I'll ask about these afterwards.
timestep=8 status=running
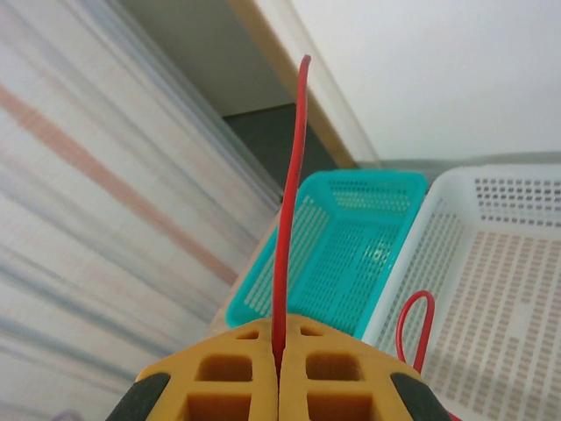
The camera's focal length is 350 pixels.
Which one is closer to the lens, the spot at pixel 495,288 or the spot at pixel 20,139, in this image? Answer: spot at pixel 495,288
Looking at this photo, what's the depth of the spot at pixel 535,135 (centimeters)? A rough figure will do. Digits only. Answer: 52
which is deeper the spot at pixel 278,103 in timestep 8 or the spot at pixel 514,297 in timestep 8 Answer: spot at pixel 278,103 in timestep 8
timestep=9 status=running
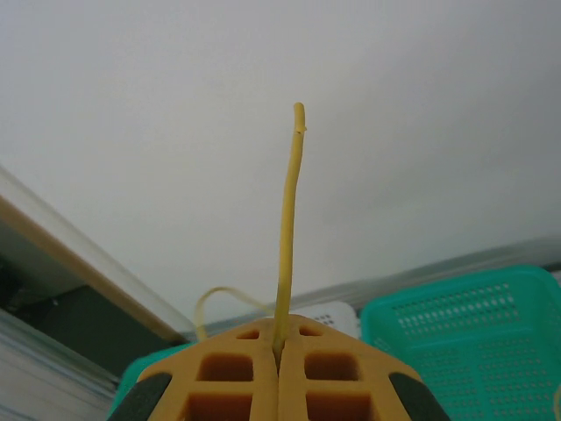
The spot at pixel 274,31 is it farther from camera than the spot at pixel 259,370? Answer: yes
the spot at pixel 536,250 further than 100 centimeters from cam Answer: no
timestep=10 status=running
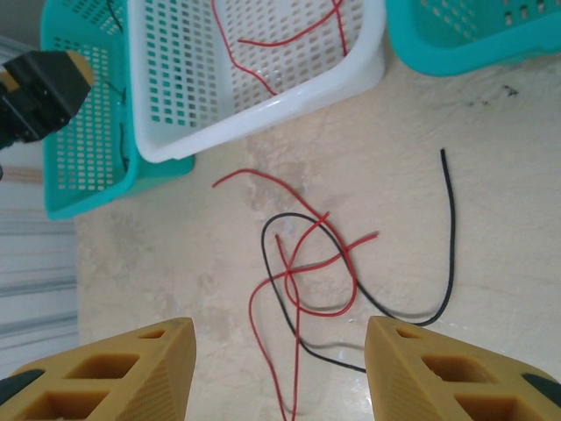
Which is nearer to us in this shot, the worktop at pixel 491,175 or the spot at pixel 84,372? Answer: spot at pixel 84,372
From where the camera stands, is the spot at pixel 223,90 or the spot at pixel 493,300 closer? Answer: spot at pixel 493,300
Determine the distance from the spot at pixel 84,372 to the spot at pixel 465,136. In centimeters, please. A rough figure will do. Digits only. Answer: 28
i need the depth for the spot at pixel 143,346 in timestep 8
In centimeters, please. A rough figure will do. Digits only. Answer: 75
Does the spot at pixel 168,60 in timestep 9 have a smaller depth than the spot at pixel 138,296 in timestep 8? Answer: yes
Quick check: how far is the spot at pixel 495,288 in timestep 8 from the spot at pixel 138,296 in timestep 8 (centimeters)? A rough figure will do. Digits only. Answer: 66
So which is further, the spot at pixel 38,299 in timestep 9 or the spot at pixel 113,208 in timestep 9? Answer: spot at pixel 38,299 in timestep 9
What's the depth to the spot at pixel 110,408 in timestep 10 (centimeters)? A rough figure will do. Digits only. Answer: 5
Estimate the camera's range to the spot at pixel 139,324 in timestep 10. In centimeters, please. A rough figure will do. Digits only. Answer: 53
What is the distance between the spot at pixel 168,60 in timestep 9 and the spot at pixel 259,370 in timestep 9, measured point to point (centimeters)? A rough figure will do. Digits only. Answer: 46
